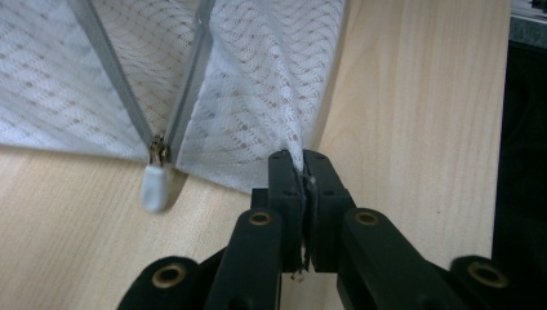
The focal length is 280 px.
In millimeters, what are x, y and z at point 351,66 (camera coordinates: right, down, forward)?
(37, -42, 132)

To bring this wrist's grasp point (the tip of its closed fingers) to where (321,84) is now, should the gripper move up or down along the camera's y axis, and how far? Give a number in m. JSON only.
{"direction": "up", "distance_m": 0.036}

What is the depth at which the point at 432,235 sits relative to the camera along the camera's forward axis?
0.362 feet

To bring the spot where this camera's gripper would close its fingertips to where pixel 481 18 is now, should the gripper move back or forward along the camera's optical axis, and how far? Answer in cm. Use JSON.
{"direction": "forward", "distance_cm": 2.9}

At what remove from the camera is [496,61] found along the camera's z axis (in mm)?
135

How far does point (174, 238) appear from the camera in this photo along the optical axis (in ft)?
0.356

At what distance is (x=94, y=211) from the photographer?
4.36 inches

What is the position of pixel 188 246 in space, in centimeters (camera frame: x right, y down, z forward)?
(-3.2, 3.5, 10.7)

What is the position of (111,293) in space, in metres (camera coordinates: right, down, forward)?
(-0.060, 0.051, 0.103)

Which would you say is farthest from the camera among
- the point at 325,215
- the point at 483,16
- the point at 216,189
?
the point at 483,16

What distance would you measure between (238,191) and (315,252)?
3.7cm

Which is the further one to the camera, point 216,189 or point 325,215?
point 216,189

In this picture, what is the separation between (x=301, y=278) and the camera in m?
0.088

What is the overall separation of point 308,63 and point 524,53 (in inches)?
12.16

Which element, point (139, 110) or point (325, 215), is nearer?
point (325, 215)

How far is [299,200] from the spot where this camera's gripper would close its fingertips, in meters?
0.039

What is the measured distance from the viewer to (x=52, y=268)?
0.105 metres

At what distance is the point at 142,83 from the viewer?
11.1 centimetres

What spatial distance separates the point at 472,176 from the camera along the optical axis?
0.386ft

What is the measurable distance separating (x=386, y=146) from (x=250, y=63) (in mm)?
67

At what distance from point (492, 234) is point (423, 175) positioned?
0.033 metres

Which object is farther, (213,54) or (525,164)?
(525,164)

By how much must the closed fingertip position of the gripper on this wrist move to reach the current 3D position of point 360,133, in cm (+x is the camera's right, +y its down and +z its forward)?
(2.8, -1.7, 0.8)

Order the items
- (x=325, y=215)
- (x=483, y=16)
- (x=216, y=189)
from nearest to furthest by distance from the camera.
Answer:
1. (x=325, y=215)
2. (x=216, y=189)
3. (x=483, y=16)

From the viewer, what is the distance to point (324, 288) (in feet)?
0.300

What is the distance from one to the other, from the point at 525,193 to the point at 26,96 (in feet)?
0.834

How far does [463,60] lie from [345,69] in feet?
0.196
